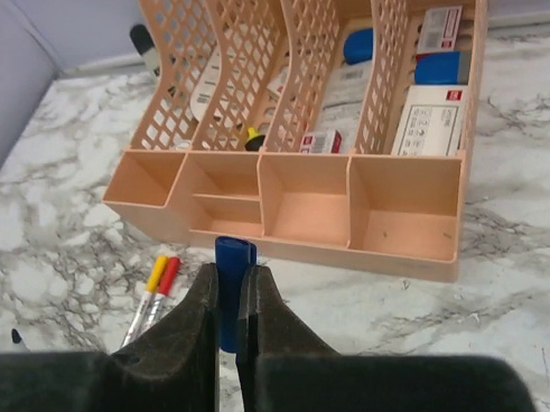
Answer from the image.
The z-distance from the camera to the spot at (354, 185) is 36.1 cm.
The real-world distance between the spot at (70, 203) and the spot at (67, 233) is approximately 4.9 cm.
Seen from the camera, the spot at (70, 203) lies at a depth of 58.6 cm.
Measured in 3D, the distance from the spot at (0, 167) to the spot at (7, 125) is 7.1 cm.
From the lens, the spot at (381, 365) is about 3.4 cm away.
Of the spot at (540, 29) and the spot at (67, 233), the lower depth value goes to the spot at (540, 29).
